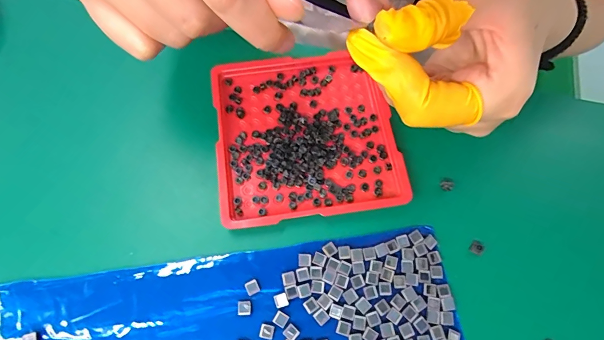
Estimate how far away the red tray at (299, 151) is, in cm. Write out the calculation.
Edges: (217, 186), (405, 163)
Real size: about 10.9 cm
Apparent size = sqrt((405 - 217)^2 + (186 - 163)^2) = 189 px
Focal length: about 360 px
Distance from the camera = focal length * real size / apparent size = 360 * 10.9 / 189 = 20.8 cm
